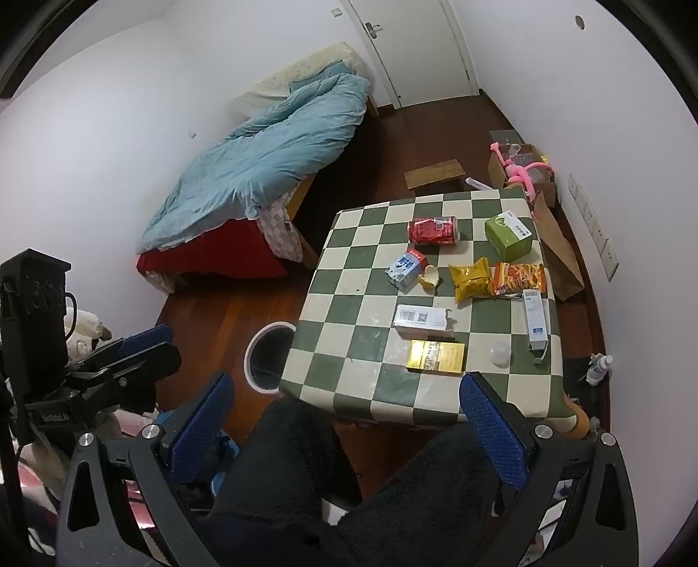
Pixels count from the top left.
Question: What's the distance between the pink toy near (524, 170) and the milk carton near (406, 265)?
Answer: About 83.5 cm

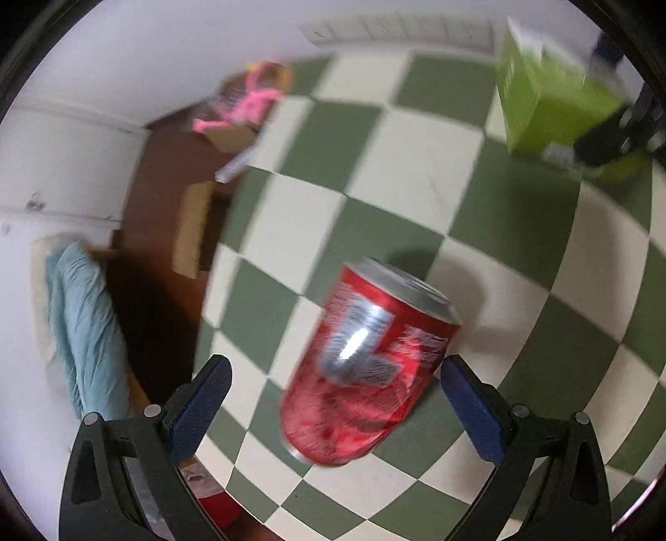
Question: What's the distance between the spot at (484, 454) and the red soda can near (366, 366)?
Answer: About 5.9 cm

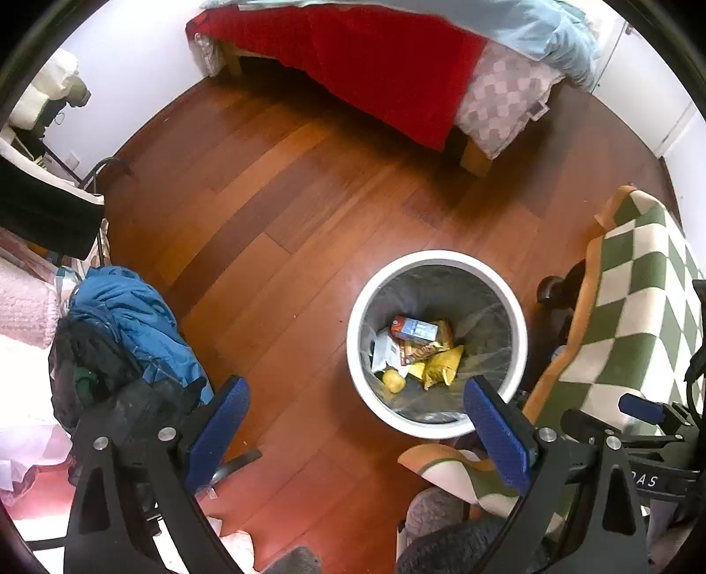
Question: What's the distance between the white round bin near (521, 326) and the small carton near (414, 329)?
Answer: About 20.8 cm

